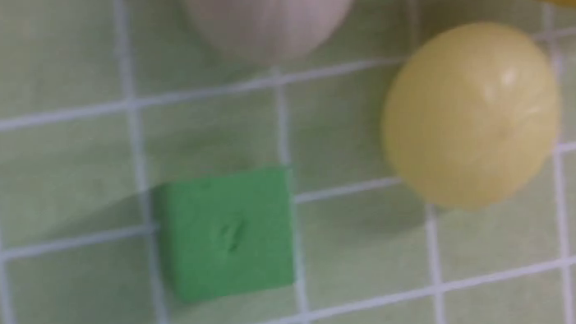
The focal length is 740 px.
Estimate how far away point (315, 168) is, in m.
0.247
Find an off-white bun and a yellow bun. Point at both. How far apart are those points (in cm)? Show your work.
Off-white bun: at (269, 8), depth ≈ 21.2 cm
Yellow bun: at (470, 115), depth ≈ 21.9 cm
Gap across the image ≈ 6.6 cm
Depth gap = 21.9 − 21.2 = 0.7 cm
Distance = √(gap across the image² + depth gap²) = √(6.6² + 0.7²) = 6.6 cm
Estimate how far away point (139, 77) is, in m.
0.237
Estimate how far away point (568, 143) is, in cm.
25.8
